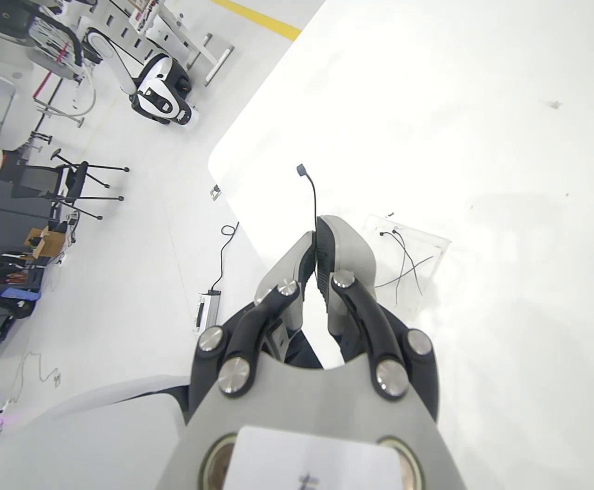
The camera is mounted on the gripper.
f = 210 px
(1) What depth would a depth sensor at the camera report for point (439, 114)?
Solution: 28.5 cm
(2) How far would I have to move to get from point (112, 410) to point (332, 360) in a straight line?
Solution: 27.8 cm
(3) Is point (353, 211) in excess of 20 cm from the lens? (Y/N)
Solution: Y
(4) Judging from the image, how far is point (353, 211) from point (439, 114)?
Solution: 17.6 cm
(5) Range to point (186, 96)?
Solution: 234.3 cm
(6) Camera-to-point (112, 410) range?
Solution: 25.4 cm
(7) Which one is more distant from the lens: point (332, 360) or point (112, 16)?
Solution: point (112, 16)
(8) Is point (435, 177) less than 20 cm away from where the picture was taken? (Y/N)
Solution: N
